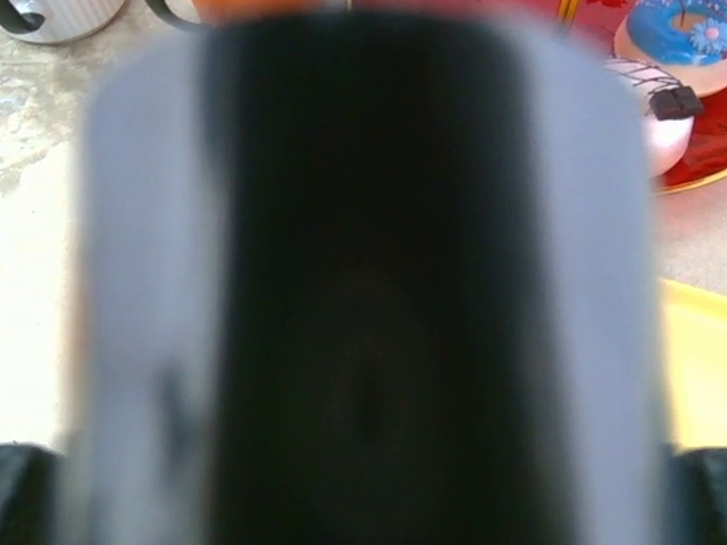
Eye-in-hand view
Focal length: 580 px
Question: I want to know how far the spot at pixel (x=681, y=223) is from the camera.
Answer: 27.8 cm

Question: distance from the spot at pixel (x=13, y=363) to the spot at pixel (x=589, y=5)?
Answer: 35.8 cm

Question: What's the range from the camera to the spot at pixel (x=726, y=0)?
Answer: 29.4 cm

